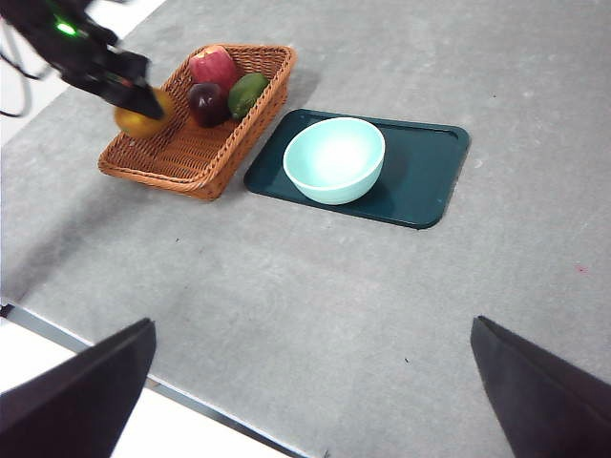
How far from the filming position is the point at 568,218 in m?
0.45

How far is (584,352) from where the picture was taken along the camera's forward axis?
0.37 metres

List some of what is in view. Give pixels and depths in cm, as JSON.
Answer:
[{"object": "red fruit", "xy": [215, 65], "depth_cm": 65.6}, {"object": "plate", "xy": [430, 172], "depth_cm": 52.2}, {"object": "desk", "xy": [382, 305], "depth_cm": 43.6}, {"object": "golden fruit", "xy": [144, 118], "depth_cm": 56.6}, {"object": "wicker basket", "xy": [182, 157], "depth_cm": 63.8}, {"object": "teal bowl", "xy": [334, 158], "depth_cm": 55.3}]

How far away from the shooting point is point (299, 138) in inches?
21.21

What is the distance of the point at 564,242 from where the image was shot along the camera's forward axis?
1.419 feet

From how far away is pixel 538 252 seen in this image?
1.418 ft

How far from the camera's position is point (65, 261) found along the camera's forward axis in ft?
1.88

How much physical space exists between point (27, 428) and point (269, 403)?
351mm

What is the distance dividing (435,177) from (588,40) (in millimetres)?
329

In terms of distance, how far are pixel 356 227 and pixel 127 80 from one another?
31.4 cm

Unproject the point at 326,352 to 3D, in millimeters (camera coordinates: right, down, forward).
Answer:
(13, 122, 419)

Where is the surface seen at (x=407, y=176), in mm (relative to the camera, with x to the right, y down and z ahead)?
(115, -62, 527)

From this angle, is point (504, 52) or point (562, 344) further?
point (504, 52)

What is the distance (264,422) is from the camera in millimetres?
393

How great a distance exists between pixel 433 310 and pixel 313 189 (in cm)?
18.4

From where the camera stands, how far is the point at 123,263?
1.801 feet

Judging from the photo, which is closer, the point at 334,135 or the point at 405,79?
the point at 334,135

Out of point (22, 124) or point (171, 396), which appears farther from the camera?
point (22, 124)
